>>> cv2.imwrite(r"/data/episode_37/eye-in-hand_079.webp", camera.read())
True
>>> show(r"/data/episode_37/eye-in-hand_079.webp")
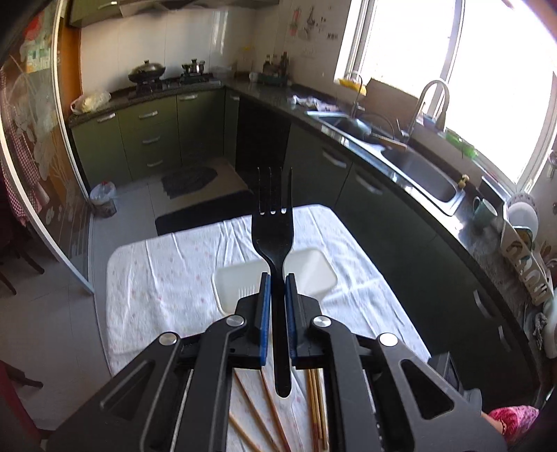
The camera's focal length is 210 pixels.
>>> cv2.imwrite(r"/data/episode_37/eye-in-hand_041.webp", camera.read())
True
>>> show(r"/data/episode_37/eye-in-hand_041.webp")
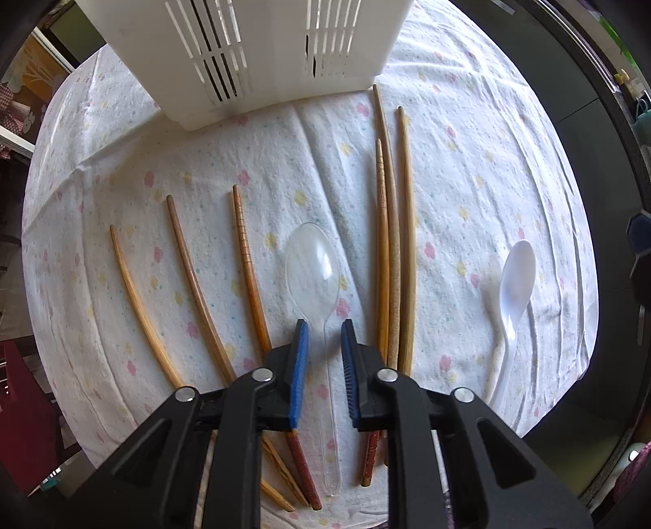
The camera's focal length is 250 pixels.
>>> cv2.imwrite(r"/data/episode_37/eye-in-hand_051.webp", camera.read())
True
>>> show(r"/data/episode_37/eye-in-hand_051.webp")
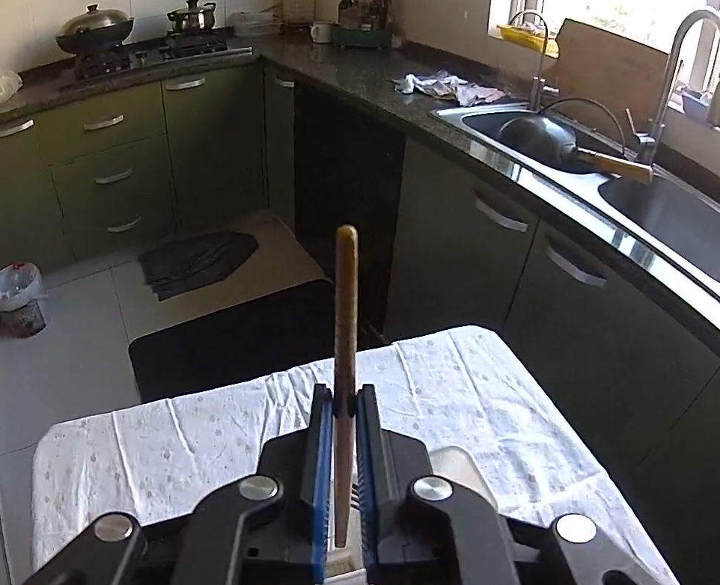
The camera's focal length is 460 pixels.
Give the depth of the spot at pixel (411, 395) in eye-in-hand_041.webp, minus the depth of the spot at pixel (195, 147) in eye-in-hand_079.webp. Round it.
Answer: -1.63 m
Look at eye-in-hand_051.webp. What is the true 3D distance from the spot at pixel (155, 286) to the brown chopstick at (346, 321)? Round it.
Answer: around 1.78 m
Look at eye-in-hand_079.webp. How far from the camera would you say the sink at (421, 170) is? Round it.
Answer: around 0.86 m
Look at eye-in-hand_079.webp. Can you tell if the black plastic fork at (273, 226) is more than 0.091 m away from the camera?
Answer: yes
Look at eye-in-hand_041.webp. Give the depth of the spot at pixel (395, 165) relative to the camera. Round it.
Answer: around 0.14 m
